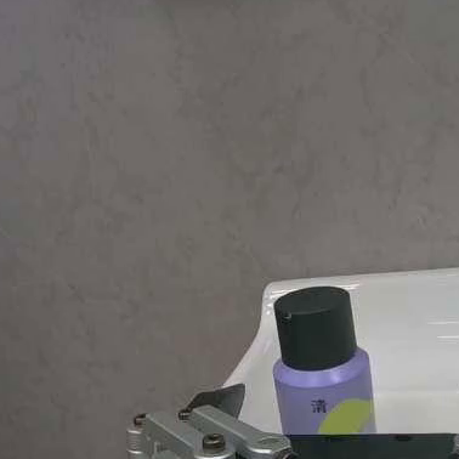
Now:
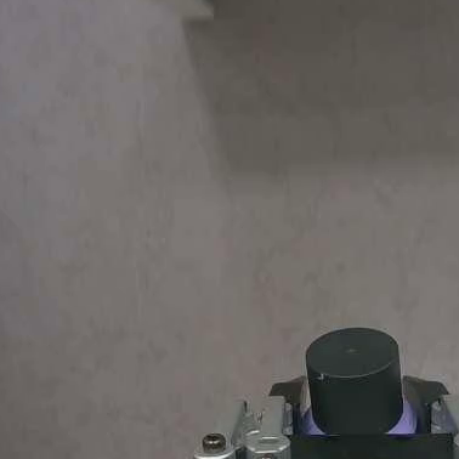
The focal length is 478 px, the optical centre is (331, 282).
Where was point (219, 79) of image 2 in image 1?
out of view
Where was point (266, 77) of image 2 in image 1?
out of view
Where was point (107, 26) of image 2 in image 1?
out of view
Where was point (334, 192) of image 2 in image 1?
[283, 7]
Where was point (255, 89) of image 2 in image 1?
out of view
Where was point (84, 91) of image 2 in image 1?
out of view
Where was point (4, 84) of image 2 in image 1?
out of view
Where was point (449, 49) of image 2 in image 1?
out of view
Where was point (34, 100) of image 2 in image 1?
out of view
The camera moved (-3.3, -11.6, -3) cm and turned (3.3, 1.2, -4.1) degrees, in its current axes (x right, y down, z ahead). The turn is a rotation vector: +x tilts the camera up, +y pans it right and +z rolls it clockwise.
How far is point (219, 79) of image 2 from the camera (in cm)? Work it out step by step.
Same point in image 1: out of view, so can't triangulate
Depth by eye ≈ 39.6 cm
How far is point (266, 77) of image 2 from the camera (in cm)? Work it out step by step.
Same point in image 1: out of view, so can't triangulate
Depth by eye ≈ 39.0 cm
